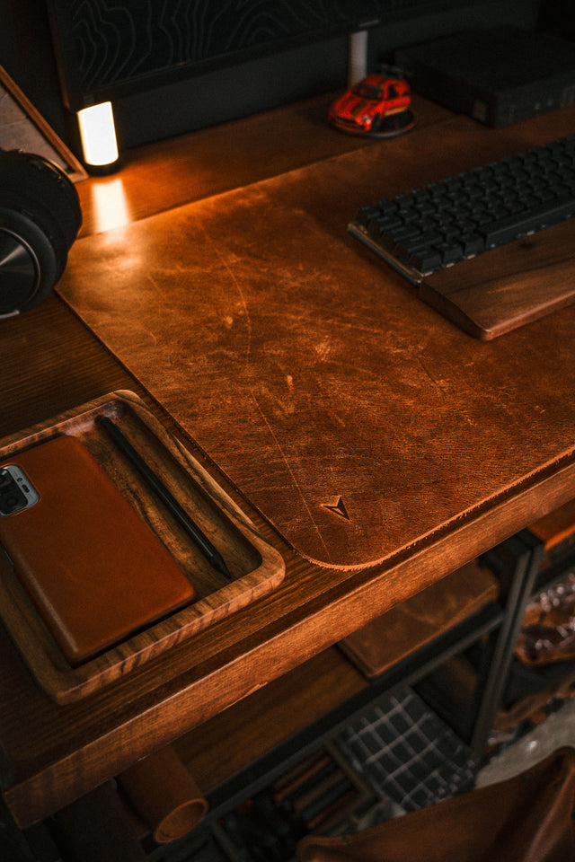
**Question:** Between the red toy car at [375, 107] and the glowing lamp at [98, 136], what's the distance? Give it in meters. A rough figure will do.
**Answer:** 0.4 m.

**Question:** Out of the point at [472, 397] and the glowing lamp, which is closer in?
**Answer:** The point at [472, 397].

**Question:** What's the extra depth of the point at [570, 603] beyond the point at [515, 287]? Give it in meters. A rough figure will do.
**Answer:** 0.5 m.

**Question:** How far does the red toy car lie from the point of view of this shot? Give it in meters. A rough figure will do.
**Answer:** 1.5 m.

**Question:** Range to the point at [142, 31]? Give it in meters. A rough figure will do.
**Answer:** 1.3 m.

